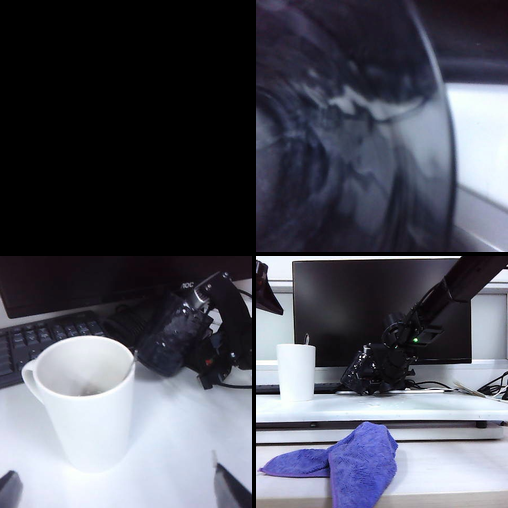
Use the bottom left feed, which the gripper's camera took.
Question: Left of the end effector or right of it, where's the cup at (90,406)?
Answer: left

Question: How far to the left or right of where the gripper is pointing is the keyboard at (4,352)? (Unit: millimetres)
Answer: left by 195mm

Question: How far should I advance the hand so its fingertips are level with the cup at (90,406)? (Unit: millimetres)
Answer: 93mm

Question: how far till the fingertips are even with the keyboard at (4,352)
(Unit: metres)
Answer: 0.29m

